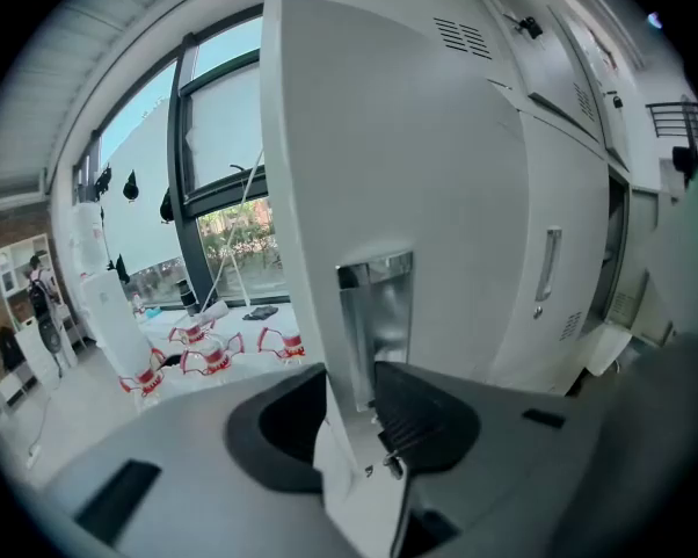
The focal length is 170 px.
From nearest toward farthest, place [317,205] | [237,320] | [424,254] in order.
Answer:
1. [317,205]
2. [424,254]
3. [237,320]

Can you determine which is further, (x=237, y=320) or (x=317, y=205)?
(x=237, y=320)

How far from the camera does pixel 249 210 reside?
87.2cm

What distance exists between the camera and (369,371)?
0.096 meters

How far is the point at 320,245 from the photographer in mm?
77

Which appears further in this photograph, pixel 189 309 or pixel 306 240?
pixel 189 309

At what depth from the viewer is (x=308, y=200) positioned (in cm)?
7.2

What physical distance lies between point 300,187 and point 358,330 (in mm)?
75

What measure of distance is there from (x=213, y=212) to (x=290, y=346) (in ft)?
3.161

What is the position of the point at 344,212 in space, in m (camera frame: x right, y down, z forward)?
(-0.002, -0.030, 0.077)

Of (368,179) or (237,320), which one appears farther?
(237,320)

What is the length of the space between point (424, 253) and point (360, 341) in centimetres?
6.1

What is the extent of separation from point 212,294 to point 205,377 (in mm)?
834

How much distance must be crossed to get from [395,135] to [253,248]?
3.523 feet

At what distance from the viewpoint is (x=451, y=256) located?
0.320 feet

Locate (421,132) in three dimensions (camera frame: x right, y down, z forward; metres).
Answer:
(0.040, -0.081, 0.075)

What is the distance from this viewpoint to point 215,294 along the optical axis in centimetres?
103.6

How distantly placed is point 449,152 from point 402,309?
3.85 inches

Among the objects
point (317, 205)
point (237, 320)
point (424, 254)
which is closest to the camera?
point (317, 205)

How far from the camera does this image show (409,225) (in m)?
0.088

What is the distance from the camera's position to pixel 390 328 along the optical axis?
94 mm

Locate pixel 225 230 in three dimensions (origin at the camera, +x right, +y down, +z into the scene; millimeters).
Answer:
(-746, -294, 906)

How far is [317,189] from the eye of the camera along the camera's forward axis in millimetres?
71
